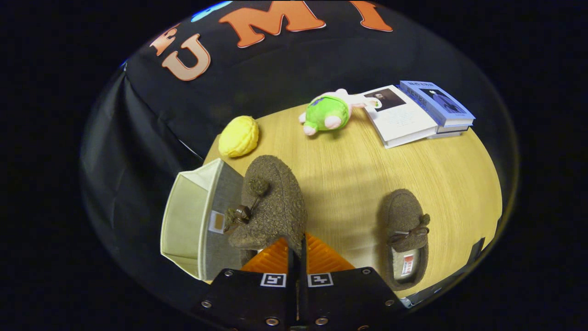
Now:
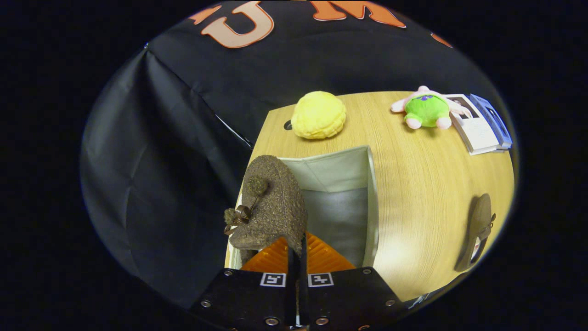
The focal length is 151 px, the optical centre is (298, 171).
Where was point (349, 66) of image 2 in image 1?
[272, 88]
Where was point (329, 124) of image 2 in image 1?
[238, 144]
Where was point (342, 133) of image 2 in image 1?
[257, 149]
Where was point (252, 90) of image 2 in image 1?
[203, 117]
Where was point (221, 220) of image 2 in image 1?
hidden
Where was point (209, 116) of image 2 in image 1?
[173, 140]
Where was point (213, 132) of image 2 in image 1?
[177, 154]
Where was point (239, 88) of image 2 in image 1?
[193, 116]
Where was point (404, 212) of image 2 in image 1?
hidden
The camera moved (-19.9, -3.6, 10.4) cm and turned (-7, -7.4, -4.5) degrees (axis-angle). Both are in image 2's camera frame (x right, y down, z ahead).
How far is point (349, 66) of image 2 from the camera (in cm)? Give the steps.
In image 1: (272, 88)
Lens distortion: too large to triangulate
Depth by eye ≈ 40.7 cm
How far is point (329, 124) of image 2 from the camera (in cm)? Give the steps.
In image 1: (238, 144)
Lens distortion: too large to triangulate
Depth by eye ≈ 34.9 cm
